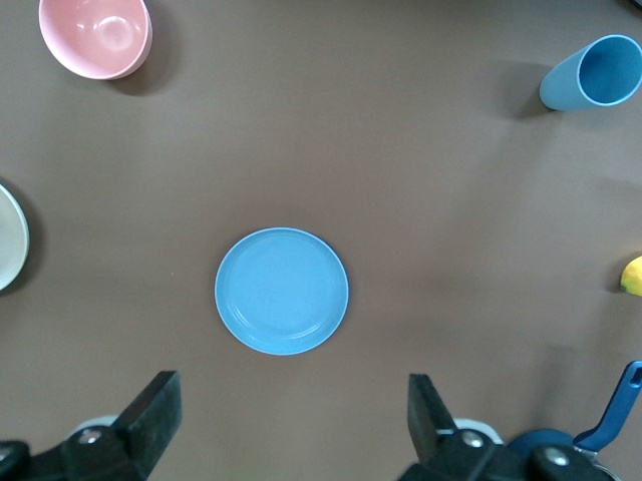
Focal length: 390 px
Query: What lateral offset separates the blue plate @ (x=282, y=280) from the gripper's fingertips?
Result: Left by 48 mm
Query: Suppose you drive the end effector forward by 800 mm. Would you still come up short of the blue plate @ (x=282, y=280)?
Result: No
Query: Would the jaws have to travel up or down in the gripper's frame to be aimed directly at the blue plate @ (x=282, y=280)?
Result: Down
